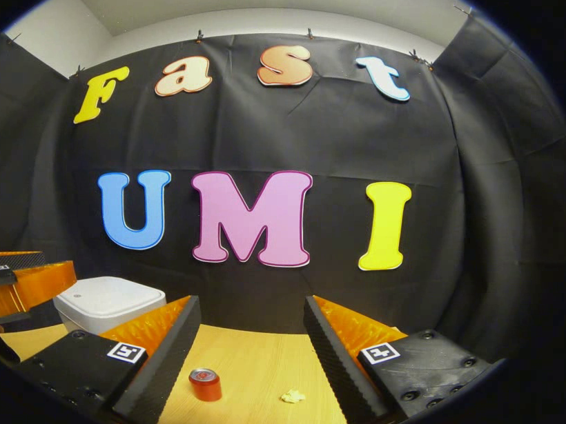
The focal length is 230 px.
depth reading for the counter at (x=257, y=365) = 45 cm
range the counter at (x=257, y=365) to point (x=343, y=278) = 37 cm
point (x=343, y=278) distance from lens = 61 cm
camera-to-point (x=291, y=191) distance = 59 cm
Euclidean point (x=322, y=241)–point (x=368, y=169) = 27 cm
